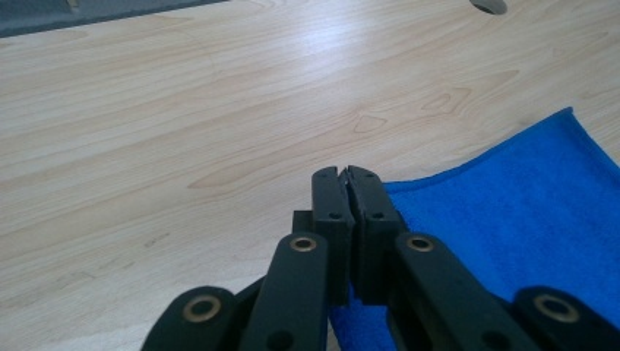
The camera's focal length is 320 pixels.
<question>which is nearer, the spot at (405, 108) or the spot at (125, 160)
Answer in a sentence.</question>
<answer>Of the spot at (405, 108) and the spot at (125, 160), the lower depth value goes to the spot at (125, 160).</answer>
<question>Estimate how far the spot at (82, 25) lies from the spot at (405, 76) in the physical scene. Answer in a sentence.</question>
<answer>The actual distance between the spot at (405, 76) and the spot at (82, 25) is close to 11.0 inches.</answer>
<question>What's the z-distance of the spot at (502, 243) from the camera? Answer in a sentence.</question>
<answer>From the viewpoint of this photo, the spot at (502, 243) is 8.3 inches away.</answer>
